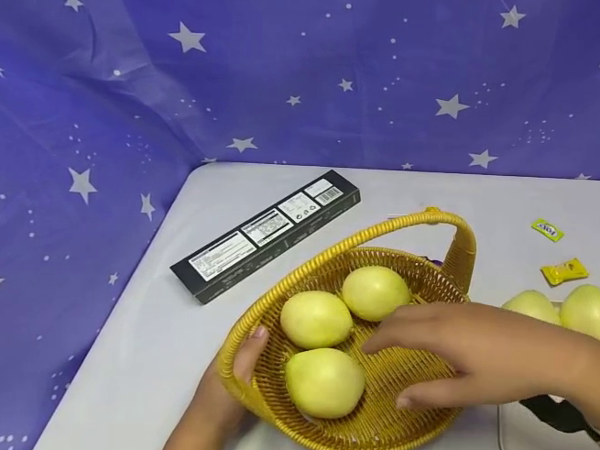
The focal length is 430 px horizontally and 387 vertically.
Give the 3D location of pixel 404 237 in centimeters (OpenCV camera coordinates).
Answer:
(15.8, 2.1, 64.1)

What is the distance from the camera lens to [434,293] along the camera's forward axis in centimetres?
52.2

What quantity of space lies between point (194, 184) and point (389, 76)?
0.389 m

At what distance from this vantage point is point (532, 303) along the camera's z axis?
46.0 cm

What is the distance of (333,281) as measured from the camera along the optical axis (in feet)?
1.805

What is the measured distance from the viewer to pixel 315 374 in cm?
44.2

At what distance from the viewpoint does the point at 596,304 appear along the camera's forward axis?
436mm

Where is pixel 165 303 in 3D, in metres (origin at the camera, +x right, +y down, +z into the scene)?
(-0.168, 0.113, 0.622)

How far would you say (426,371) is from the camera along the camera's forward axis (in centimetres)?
48.5

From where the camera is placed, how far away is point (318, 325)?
0.494 m

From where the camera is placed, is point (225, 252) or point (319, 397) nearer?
point (319, 397)

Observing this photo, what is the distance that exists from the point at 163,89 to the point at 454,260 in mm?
473

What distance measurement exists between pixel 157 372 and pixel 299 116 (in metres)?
0.421

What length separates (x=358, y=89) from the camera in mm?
604

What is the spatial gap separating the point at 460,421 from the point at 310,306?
21.9cm

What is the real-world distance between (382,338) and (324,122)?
43.1cm

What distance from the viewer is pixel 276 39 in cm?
55.2

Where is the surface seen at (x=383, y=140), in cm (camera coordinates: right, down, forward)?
(12.9, -14.7, 66.5)

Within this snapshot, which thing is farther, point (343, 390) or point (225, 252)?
point (225, 252)

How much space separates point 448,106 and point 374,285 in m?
0.292
